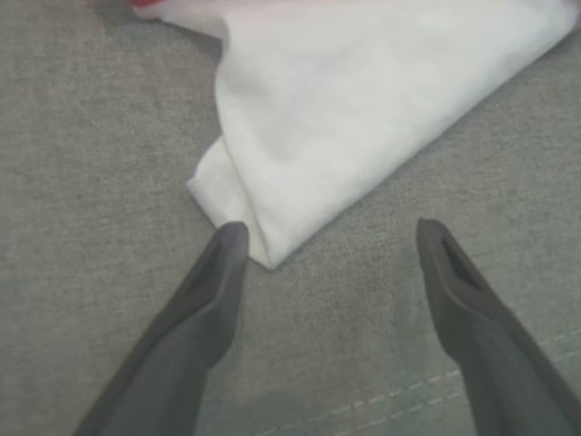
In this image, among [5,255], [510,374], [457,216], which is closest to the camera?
[510,374]

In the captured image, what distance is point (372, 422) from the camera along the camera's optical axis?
4.42 inches

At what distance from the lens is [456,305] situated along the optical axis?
0.247ft

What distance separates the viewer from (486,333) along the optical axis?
0.222 feet

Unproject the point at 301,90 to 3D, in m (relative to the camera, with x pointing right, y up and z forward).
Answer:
(0.003, 0.032, 0.105)

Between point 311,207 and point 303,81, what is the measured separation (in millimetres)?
32

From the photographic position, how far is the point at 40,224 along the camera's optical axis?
0.334 ft

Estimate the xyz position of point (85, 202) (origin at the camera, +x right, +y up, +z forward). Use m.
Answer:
(-0.048, 0.004, 0.104)

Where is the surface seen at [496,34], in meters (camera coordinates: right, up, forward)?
(0.057, 0.051, 0.110)

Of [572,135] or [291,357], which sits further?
[572,135]

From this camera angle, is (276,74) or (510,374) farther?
(276,74)

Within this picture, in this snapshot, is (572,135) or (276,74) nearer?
(276,74)

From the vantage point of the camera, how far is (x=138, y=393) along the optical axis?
0.064 meters

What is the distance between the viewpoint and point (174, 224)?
0.107 metres

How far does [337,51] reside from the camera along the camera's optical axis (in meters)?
0.106

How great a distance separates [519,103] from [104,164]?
0.126 metres

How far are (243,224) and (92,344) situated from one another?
0.143 ft

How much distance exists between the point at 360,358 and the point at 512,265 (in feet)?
0.178

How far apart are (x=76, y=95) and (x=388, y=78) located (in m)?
0.080

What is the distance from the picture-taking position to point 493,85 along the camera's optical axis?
116 millimetres

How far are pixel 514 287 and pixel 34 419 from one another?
0.127 meters

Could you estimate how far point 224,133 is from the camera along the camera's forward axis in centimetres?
10.8

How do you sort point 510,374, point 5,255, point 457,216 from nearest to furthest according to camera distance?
1. point 510,374
2. point 5,255
3. point 457,216
